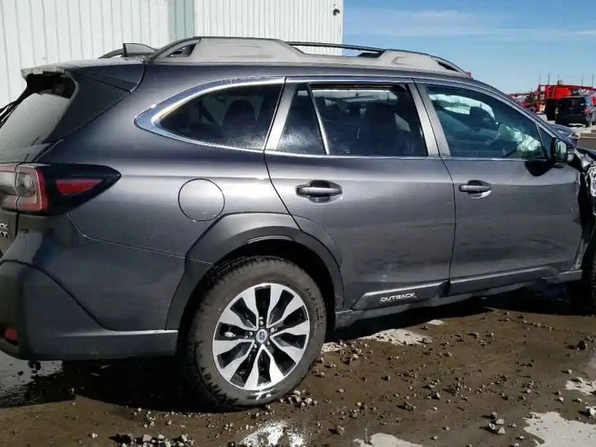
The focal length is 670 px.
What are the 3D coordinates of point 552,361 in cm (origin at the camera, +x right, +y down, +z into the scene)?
(166, 90, 434)

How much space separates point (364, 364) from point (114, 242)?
1.89 m

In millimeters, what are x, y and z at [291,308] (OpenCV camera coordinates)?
(-32, 453, 3575)

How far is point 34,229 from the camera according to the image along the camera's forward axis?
9.87 ft

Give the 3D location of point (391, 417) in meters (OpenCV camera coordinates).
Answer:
(0.50, 1.02, 3.54)

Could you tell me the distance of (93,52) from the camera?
10990 mm

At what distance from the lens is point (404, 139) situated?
4079 millimetres

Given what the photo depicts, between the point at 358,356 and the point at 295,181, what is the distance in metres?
1.44

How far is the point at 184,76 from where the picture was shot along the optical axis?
11.2ft

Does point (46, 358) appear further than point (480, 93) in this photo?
No

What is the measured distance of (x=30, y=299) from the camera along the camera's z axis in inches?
117

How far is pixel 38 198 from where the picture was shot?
2.98 meters

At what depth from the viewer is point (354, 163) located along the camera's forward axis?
3780 mm

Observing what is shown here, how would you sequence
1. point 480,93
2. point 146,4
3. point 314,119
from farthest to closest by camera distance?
point 146,4
point 480,93
point 314,119

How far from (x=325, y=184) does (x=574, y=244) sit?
7.55ft

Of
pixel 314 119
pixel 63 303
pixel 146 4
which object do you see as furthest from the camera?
pixel 146 4

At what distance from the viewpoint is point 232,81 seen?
3524mm

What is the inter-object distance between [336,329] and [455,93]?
1.74 meters

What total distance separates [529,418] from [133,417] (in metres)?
2.09

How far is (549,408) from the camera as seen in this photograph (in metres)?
3.68

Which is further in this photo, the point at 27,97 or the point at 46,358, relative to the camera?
the point at 27,97

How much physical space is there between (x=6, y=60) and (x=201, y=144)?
7.75 meters

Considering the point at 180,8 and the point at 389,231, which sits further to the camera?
the point at 180,8
